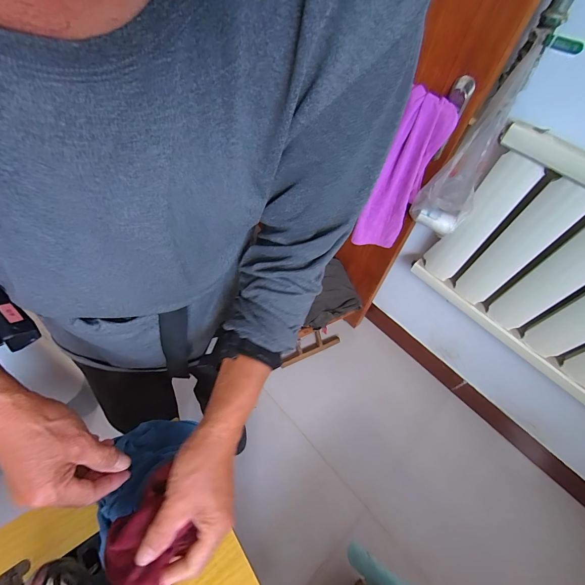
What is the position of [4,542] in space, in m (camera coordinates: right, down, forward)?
(-0.357, 0.310, 0.383)

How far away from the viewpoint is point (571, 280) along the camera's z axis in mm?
749

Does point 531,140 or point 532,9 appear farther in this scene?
point 531,140

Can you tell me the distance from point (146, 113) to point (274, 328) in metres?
0.235

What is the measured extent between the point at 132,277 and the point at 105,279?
0.021 m

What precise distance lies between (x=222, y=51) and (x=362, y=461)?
130.3 cm

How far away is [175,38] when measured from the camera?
0.151 meters

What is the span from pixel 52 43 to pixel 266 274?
0.819ft

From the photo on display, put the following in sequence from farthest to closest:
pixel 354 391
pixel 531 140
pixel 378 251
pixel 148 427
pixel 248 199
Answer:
pixel 354 391
pixel 378 251
pixel 531 140
pixel 148 427
pixel 248 199

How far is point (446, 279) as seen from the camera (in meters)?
0.977

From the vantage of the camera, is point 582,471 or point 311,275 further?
point 582,471

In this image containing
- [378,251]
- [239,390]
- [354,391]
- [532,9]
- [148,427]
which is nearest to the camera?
[239,390]

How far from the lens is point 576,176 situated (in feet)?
2.015

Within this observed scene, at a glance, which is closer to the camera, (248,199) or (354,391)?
(248,199)

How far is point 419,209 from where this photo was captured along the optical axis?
829mm

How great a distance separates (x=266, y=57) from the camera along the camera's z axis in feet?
0.576

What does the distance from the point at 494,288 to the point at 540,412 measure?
1.776 ft

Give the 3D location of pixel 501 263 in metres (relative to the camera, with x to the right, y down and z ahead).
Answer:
(0.567, -0.079, 0.839)

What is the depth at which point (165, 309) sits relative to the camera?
13.55 inches

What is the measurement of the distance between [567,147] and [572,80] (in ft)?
0.390

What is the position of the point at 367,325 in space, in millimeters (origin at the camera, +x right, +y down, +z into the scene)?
(359, 158, 1475)

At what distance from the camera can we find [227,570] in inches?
15.56

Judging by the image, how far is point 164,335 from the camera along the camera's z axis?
387 mm
